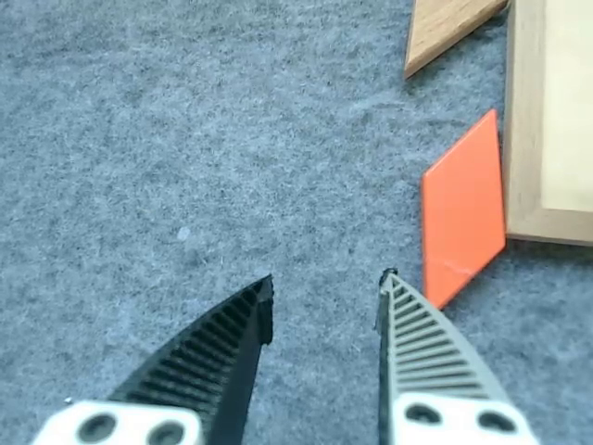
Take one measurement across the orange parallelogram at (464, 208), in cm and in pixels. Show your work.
Physical size: about 2.5 cm
Endpoints: (421, 210), (503, 208)
Size in pixels = sqrt((503 - 421)^2 + (210 - 208)^2) = 82 px
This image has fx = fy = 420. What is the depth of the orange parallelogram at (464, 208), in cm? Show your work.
Depth = focal length * physical size / size in pixels = 420 * 2.5 / 82 = 12.8 cm
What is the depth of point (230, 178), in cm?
16.3
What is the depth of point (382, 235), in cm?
14.9
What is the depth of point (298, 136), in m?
0.162
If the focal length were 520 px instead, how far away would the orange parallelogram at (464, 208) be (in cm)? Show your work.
Depth = focal length * physical size / size in pixels = 520 * 2.5 / 82 = 15.9 cm
